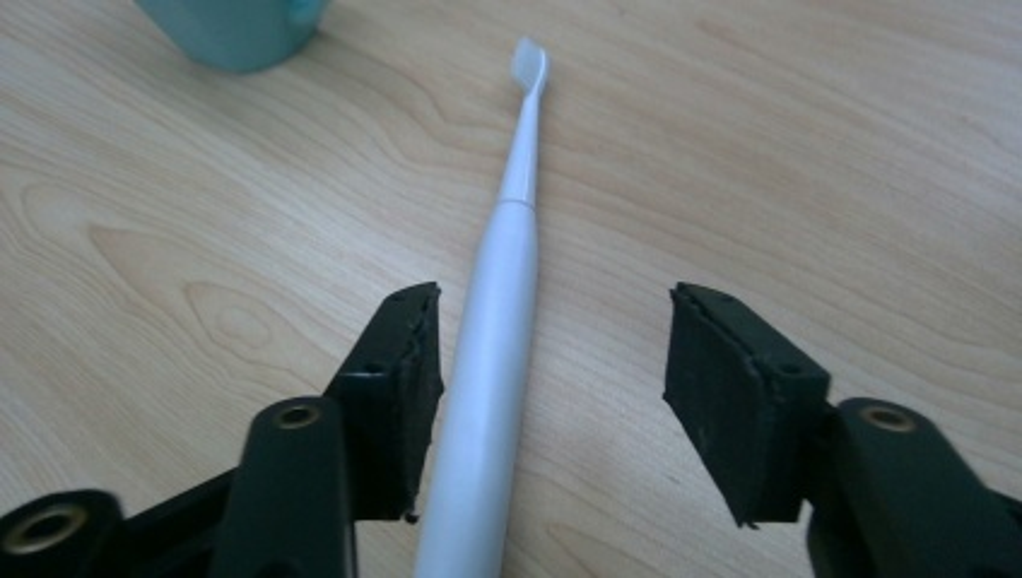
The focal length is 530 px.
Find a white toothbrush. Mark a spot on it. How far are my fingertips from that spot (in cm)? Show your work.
Where the fingertips would meet: pixel (551, 319), depth ≈ 11.2 cm
White toothbrush: pixel (473, 473), depth ≈ 15.5 cm
Ahead = object depth − fingertip depth = 15.5 − 11.2 = 4.3 cm
Right of the fingertips ≈ -2.0 cm
Down from the fingertips ≈ 4.8 cm
Total distance = √(ahead² + right² + down²) = √(4.3² + (-2.0)² + 4.8²) = 6.7 cm
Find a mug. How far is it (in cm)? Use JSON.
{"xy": [239, 34], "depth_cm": 23.1}
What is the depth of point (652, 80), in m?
0.235
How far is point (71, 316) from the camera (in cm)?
20.7
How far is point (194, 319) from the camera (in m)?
0.204
